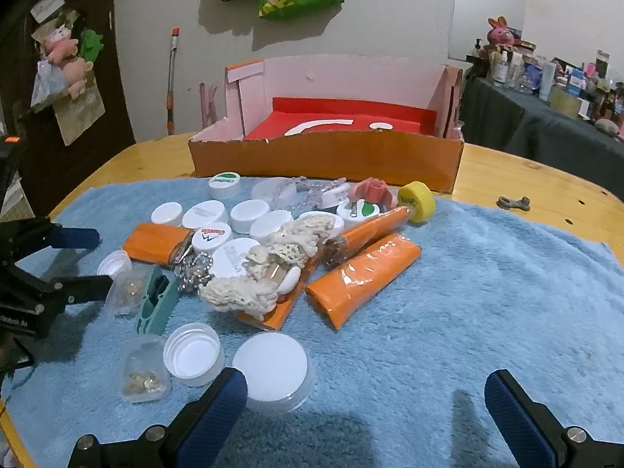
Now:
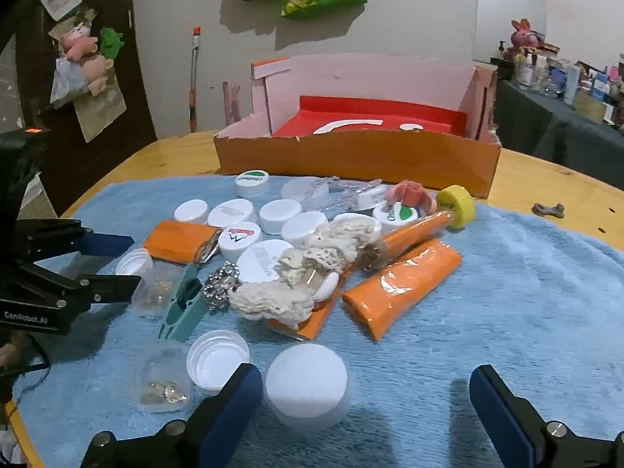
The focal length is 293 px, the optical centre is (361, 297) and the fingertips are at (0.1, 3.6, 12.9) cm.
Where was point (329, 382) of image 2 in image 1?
[290, 368]
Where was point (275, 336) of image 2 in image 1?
[244, 327]
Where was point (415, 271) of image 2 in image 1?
[374, 264]
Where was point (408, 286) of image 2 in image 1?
[367, 278]
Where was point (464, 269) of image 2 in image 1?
[423, 261]
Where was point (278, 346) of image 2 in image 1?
[246, 336]
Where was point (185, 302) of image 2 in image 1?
[156, 296]
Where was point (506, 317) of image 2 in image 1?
[464, 305]
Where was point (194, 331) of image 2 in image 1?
[169, 323]
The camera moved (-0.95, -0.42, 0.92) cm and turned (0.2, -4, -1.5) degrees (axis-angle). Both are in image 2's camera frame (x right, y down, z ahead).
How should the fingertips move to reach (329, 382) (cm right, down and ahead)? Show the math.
In image 1: (290, 368)
Lens distortion: too large to triangulate
Depth ~ 10.8 cm
Right of the camera = (x - centre x) * depth / focal length = (329 - 361) * 10.8 / 293 = -1.2 cm
Down from the camera = (y - centre y) * depth / focal length = (382 - 297) * 10.8 / 293 = 3.1 cm
From the fingertips = (right, down, depth) - fingertips = (-1.2, 3.1, 10.8) - (0.1, 3.6, 12.9) = (-1.3, -0.5, -2.1) cm
Is that point where the fingertips would close? yes
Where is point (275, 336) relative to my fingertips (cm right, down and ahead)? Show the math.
In image 1: (244, 327)
Lens distortion: small
Without the rotation = (244, 327) rotated by (-0.2, 4, 1.5) degrees = (266, 325)
Shift in y = 325 - 336 = -11 px
Pixels from centre = 325 - 297 = 28 px
Depth = (focal length * move down - pixels from centre * move ahead) / shift = (293 * (-0.42) - 28 * 0.92) / (-11) = (-123.06 - 25.76) / (-11) = -148.82 / (-11) = 13.5 cm
Right of the camera ~ -4.1 cm
Down from the camera ~ 1.9 cm
From the fingertips = (right, down, depth) - fingertips = (-4.1, 1.9, 13.5) - (0.1, 3.6, 12.9) = (-4.2, -1.7, 0.6) cm
Is that point where the fingertips would close? maybe
